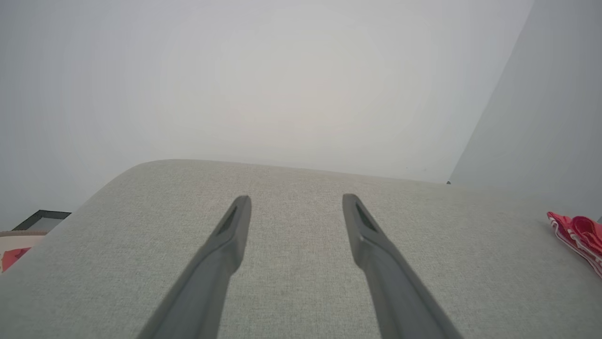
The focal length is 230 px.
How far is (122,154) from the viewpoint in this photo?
2.220 ft

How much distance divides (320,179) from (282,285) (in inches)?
9.72

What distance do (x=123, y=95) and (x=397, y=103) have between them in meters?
0.75

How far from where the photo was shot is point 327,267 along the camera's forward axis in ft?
0.88

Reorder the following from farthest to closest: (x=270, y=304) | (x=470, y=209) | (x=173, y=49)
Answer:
(x=173, y=49) → (x=470, y=209) → (x=270, y=304)

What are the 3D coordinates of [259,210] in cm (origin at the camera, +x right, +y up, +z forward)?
(-5.9, -7.8, 35.1)

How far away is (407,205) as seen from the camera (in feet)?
1.32

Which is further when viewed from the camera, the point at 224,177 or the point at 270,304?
the point at 224,177

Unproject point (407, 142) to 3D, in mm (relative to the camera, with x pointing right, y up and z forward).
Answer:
(338, 53, 698)

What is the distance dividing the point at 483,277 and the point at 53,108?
102.2 centimetres

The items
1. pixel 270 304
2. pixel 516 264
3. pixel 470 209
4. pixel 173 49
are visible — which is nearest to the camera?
pixel 270 304

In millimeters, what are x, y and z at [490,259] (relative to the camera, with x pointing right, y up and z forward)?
(273, -141, 306)

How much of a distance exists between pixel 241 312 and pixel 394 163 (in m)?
0.64

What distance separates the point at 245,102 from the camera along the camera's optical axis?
62.5cm

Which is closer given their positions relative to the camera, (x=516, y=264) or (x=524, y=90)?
(x=516, y=264)

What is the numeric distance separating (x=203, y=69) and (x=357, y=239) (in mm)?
623

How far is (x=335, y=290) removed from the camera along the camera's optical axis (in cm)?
24.5

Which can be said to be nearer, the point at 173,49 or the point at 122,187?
the point at 122,187

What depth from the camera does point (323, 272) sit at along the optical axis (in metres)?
0.26

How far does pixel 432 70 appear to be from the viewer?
603 mm

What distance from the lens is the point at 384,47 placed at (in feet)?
1.88

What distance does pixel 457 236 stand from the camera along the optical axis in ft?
1.12

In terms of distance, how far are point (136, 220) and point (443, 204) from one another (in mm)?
516
